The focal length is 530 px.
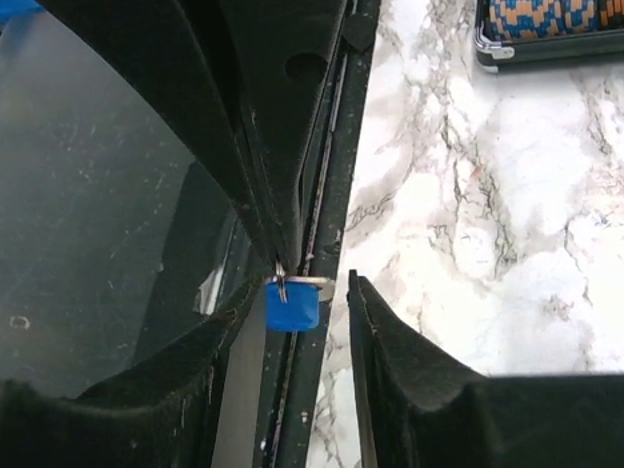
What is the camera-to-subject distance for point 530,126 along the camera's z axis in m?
0.355

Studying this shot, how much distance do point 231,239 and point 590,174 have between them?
0.258 meters

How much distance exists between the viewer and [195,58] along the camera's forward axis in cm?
8.8

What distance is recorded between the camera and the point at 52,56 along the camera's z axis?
0.635m

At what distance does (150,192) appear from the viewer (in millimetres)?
469

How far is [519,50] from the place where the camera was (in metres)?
0.347

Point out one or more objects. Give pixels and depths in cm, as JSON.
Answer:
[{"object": "blue key", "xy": [292, 307], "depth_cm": 17.0}]

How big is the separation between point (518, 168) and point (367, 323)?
0.277m

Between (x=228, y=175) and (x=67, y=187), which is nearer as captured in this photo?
(x=228, y=175)

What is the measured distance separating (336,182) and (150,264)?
0.552 ft

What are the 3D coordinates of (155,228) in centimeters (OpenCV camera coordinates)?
(-13.3, -0.5, 44.8)

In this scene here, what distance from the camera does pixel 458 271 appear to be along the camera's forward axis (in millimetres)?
333

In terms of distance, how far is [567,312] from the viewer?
0.977 ft

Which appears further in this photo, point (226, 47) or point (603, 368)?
point (603, 368)

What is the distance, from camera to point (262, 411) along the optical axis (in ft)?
1.145

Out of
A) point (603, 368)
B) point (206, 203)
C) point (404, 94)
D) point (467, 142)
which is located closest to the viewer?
point (603, 368)

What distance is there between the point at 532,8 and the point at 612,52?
0.060 m

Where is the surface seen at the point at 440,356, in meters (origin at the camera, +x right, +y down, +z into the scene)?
(0.022, 0.021, 0.090)
